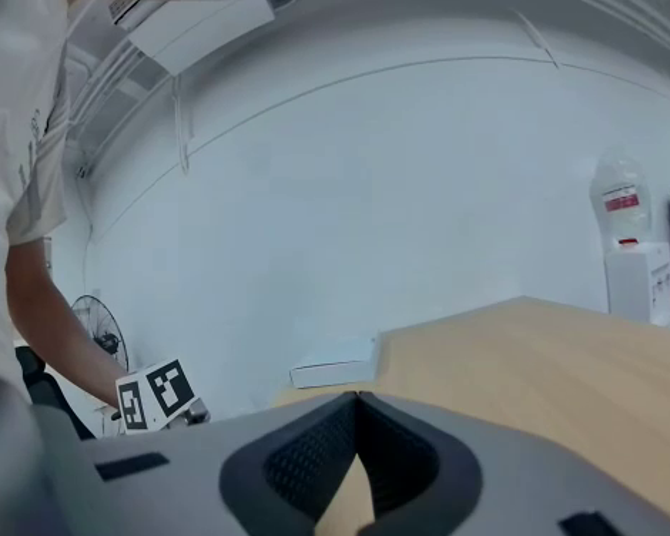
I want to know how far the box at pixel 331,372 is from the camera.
Roughly 53.9 cm from the viewpoint.

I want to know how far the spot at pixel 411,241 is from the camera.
Roughly 91.9 cm from the viewpoint.

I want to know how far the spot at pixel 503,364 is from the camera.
Roughly 35.3 cm from the viewpoint.

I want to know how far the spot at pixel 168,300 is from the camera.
Roughly 130.7 cm from the viewpoint.

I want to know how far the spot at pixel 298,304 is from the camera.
Roughly 105.4 cm from the viewpoint.

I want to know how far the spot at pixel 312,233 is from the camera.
Roughly 103.8 cm from the viewpoint.

